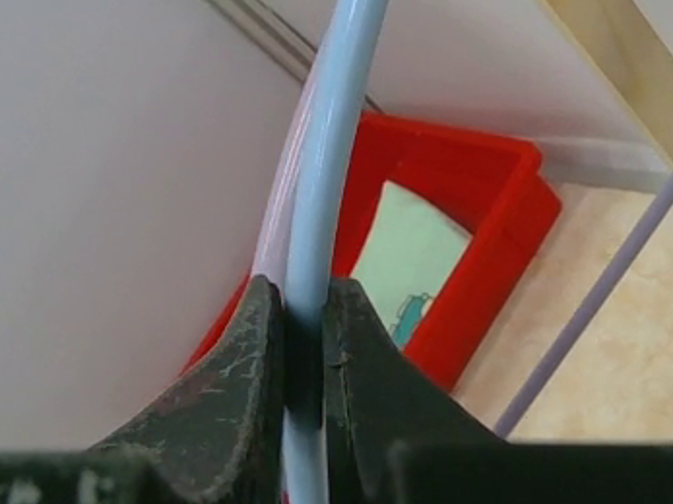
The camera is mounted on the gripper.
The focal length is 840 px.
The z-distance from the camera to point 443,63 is 78.0 centimetres.
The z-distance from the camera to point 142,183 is 85.7 centimetres.
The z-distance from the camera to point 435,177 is 86.3 centimetres.
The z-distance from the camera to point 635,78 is 28.9 centimetres.
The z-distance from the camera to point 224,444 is 7.8 centimetres.
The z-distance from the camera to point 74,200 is 82.3 centimetres.
